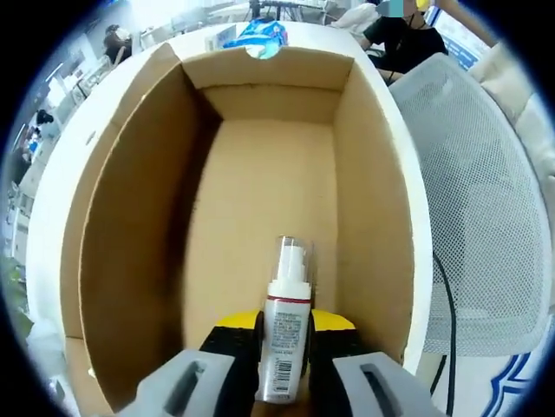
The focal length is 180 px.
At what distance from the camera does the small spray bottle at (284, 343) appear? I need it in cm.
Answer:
9.3 centimeters
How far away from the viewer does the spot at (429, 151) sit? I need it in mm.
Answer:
190 millimeters
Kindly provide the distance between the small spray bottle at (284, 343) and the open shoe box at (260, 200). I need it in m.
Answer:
0.111 meters
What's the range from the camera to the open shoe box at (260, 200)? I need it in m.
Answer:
0.152 meters
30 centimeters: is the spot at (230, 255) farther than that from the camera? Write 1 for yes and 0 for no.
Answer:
0
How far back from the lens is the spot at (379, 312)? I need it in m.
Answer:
0.073 meters
